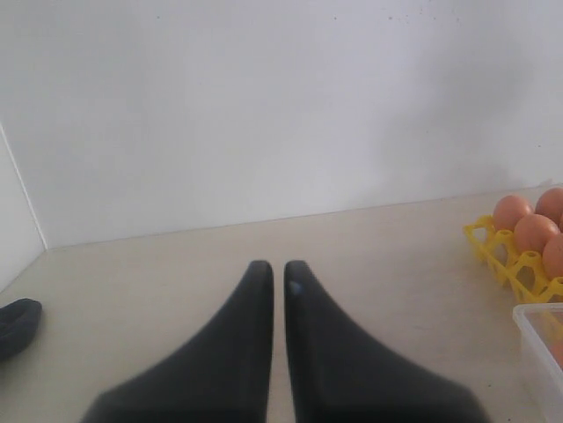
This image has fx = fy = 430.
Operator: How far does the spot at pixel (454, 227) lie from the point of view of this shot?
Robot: 616 mm
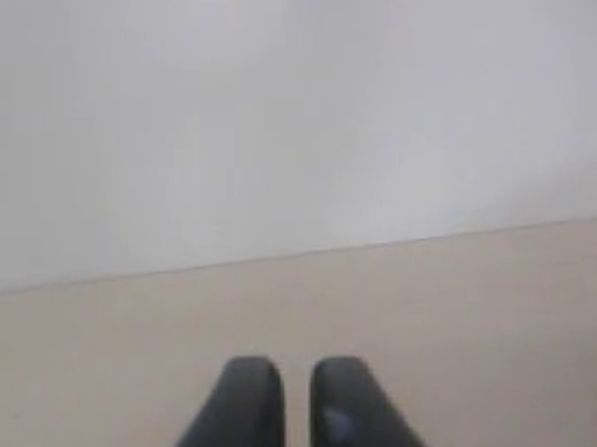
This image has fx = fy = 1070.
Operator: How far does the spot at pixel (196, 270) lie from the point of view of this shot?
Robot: 727 mm
